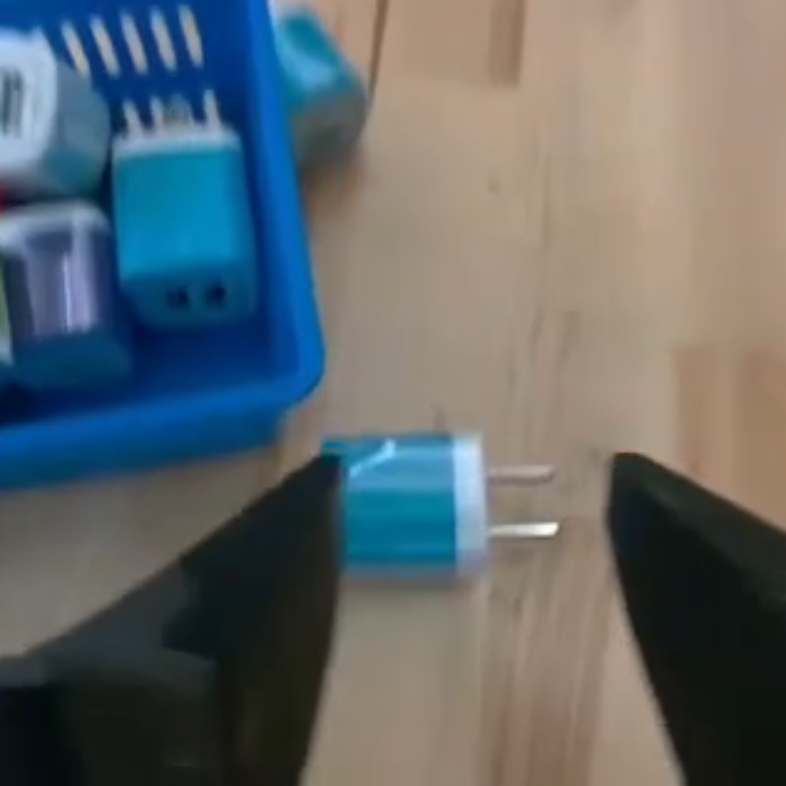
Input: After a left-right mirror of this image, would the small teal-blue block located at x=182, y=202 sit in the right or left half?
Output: right
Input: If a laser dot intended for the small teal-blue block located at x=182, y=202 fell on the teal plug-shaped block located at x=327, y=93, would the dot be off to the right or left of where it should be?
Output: right
